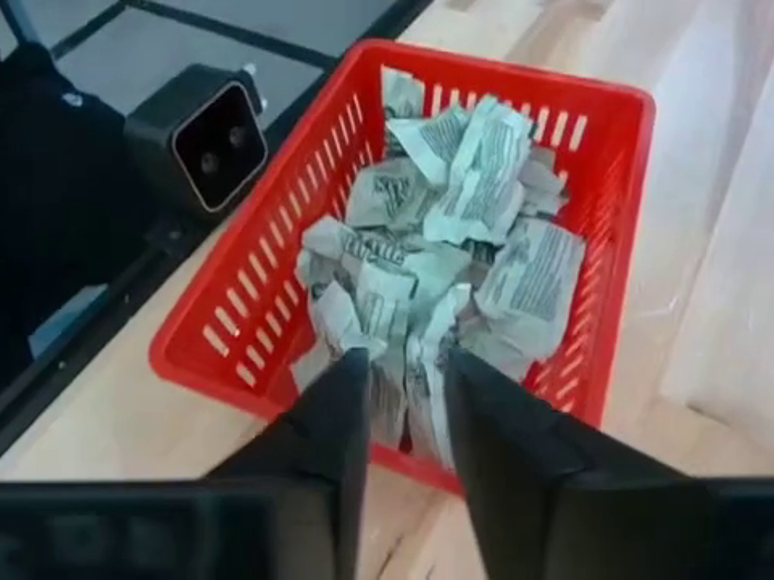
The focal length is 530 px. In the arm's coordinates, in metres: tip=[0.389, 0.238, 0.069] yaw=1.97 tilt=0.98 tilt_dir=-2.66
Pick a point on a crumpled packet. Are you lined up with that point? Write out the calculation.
Crumpled packet: pixel (428, 382)
Going straight down, the gripper lands at: (425, 447)
Offset right in the picture ≈ 0.002 m
Offset up in the picture ≈ 0.015 m
Picture right, in the arm's axes = (cos(yaw), sin(yaw)) = (cos(1.97), sin(1.97)) = (-0.389, 0.921)
Picture up, in the arm's axes = (-sin(yaw), cos(yaw)) = (-0.921, -0.389)
Move = offset right × picture right + offset up × picture up = 0.002 × (-0.389, 0.921) + 0.015 × (-0.921, -0.389) = (-0.015, -0.004) m
Target = tip + move = (0.389, 0.238) + (-0.015, -0.004) = (0.374, 0.234) m
Length of the move = √((-0.015)² + (-0.004)²) = 0.016 m
Lined up (within 0.02 m)? 0.016 < 0.02, so yes
